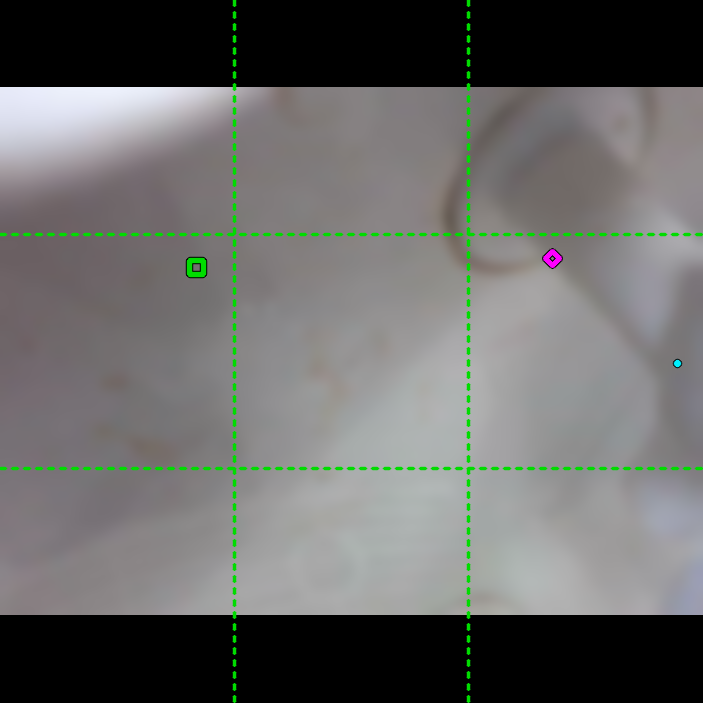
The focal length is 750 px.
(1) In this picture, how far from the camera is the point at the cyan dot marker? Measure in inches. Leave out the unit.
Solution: 3.1
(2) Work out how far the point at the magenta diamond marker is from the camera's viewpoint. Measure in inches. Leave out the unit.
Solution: 3.8
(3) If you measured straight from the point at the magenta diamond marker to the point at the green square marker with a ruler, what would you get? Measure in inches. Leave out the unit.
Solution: 1.8
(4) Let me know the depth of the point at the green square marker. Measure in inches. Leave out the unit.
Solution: 3.3
